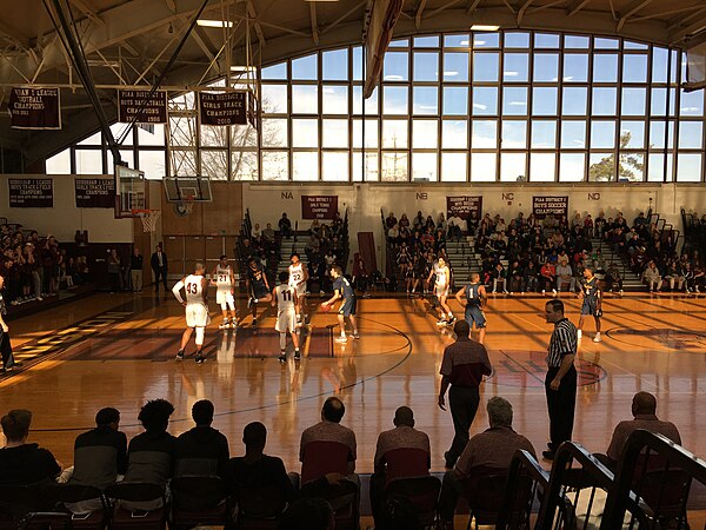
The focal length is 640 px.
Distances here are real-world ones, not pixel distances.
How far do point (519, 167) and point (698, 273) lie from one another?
844cm

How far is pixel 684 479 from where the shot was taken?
435 cm

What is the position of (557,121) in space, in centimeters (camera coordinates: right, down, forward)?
(896, -628, 2814)

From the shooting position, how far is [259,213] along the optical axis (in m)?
27.7

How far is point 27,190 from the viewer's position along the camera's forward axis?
80.4ft

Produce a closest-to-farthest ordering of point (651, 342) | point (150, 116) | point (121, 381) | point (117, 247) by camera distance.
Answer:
point (121, 381)
point (651, 342)
point (150, 116)
point (117, 247)

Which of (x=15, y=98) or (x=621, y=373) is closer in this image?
(x=621, y=373)

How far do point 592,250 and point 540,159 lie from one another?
4.71m

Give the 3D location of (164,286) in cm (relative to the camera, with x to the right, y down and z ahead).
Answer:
(-730, 84, 2477)

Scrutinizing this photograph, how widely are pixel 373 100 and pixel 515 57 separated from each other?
256 inches

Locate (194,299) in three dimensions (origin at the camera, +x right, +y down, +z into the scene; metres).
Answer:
(-2.89, 0.63, 11.69)

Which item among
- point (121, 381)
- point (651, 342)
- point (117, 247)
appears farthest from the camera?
point (117, 247)

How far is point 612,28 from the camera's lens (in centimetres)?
2767

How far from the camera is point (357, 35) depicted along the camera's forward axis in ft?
89.2

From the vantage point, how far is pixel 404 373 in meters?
11.0

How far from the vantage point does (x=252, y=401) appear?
30.5 ft

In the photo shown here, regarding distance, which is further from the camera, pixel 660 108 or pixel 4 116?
pixel 660 108

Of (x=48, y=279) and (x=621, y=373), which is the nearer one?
(x=621, y=373)

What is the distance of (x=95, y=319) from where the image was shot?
1703 cm

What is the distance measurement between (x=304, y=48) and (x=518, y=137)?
10.00 meters

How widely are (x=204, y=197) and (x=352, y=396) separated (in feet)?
59.0

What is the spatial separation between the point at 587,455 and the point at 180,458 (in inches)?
124

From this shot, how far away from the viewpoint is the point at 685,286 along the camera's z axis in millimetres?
23938
